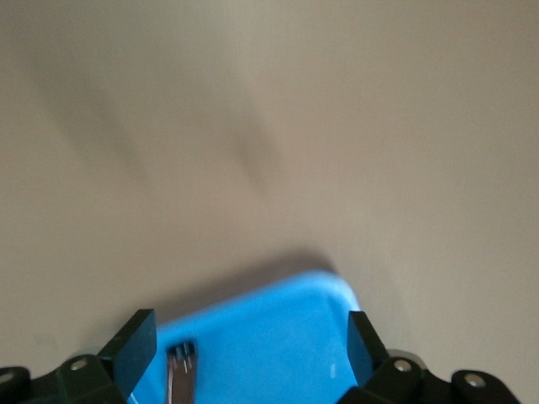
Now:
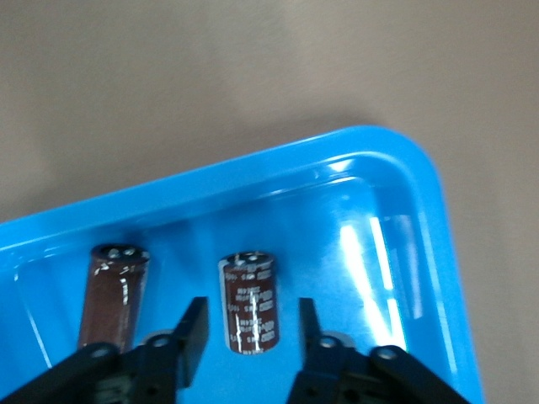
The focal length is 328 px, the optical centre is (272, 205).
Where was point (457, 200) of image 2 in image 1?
[375, 290]
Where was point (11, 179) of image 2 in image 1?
[107, 307]
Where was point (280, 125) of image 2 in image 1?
[267, 261]
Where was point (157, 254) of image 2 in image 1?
[203, 342]
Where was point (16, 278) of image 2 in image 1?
hidden
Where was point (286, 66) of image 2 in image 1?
[266, 227]
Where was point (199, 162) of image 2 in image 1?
[221, 286]
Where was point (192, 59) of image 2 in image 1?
[209, 229]
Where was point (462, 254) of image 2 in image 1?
[382, 319]
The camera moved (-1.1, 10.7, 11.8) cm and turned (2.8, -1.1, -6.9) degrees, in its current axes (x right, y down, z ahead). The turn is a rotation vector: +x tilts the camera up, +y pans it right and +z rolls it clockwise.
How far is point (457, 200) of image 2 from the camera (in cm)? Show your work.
Same point in image 1: (375, 290)
Lens distortion: small
Corrected for the turn = (375, 290) rotated by (-2.8, 1.1, 6.9) degrees = (371, 320)
Parallax in y = 320 − 200 = 120 px
Pixels from centre = 320 − 205 = 115 px
Depth = (focal length × move down − pixels from centre × move ahead) / parallax = (328 × 10.7 − 115 × 11.8) / 120 = (3509.6 − 1357) / 120 = 2152.6 / 120 = 17.9 cm
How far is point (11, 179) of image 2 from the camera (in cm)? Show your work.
Same point in image 1: (107, 307)
Lens distortion: small
Corrected for the turn = (107, 307) rotated by (-2.8, 1.1, 6.9) degrees = (100, 303)
Parallax in y = 303 − 179 = 124 px
Pixels from centre = 303 − 205 = 98 px
Depth = (focal length × move down − pixels from centre × move ahead) / parallax = (328 × 10.7 − 98 × 11.8) / 124 = (3509.6 − 1156.4) / 124 = 2353.2 / 124 = 19.0 cm
